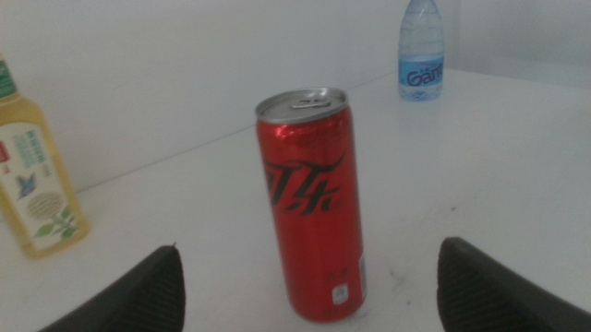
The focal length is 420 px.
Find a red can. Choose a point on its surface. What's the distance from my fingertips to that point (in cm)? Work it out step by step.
Where the fingertips would meet: at (309, 274), depth ≈ 11.9 cm
Red can: at (314, 203), depth ≈ 23.3 cm
Forward = object depth - fingertip depth = 23.3 - 11.9 = 11.4 cm
Right of the fingertips ≈ 0.7 cm
Down from the fingertips ≈ -1.0 cm
Total distance = sqrt(forward^2 + right^2 + down^2) = sqrt(11.4^2 + 0.7^2 + (-1.0)^2) = 11.5 cm
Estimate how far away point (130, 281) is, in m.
0.095
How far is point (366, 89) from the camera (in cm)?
70.4
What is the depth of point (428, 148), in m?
0.492
